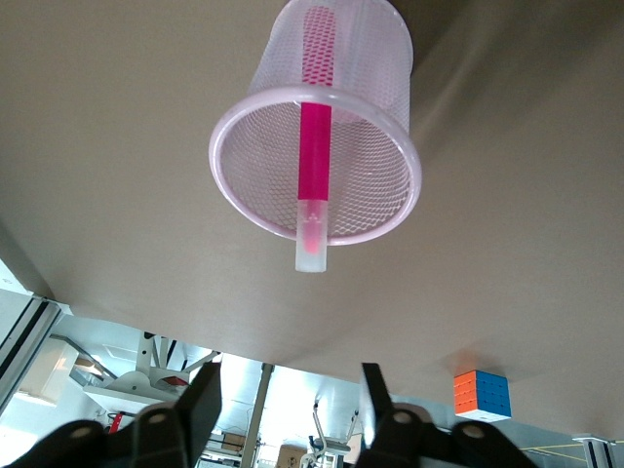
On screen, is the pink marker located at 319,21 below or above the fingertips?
Above.

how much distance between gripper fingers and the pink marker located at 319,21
150 millimeters.

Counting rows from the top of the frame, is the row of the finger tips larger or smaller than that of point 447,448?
Smaller.

